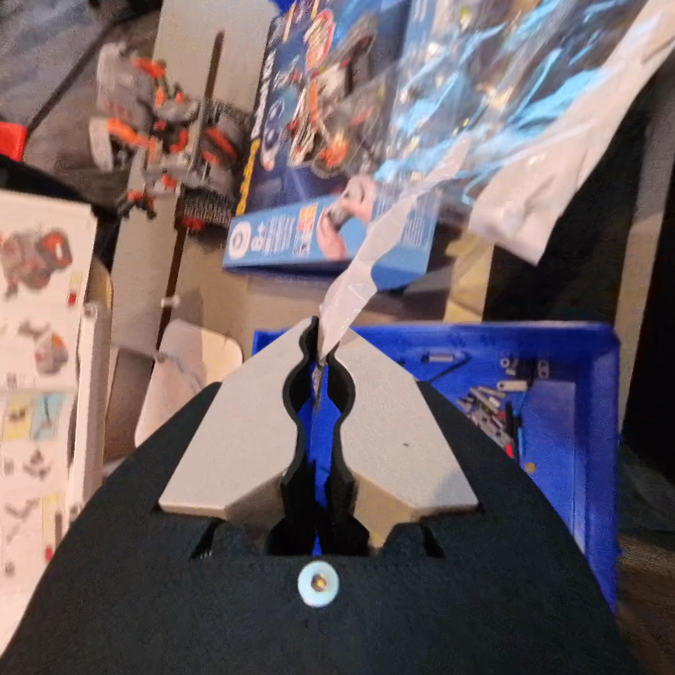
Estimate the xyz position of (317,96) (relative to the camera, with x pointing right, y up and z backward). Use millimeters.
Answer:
(-22, 242, -350)

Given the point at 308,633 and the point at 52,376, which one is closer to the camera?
the point at 308,633

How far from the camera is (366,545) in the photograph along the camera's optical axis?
10.76 inches

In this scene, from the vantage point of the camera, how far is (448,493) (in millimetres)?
66

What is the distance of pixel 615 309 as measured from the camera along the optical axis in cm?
29.0

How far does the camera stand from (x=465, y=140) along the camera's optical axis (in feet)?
0.88

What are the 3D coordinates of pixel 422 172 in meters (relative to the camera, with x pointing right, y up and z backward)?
(0.069, 0.135, -0.287)

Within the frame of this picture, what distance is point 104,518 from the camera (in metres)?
0.06

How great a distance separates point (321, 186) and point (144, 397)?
1.432ft

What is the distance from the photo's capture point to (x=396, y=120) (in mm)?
288

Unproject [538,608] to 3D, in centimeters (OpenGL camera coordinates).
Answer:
(3.0, -4.1, -4.9)

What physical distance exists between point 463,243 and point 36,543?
0.52 m

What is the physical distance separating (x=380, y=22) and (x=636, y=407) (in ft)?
1.46

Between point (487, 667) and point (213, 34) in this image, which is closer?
point (487, 667)

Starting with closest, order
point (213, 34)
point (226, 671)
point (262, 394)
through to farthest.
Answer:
point (226, 671), point (262, 394), point (213, 34)

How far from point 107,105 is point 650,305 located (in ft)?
1.80

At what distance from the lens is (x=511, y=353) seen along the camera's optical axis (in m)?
0.30

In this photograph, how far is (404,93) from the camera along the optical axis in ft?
0.95

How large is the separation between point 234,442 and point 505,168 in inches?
9.52

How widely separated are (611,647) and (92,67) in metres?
3.20

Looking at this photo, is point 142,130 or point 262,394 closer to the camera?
point 262,394

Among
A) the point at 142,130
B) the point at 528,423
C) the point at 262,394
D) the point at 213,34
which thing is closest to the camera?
the point at 262,394

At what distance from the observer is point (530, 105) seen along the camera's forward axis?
9.53 inches
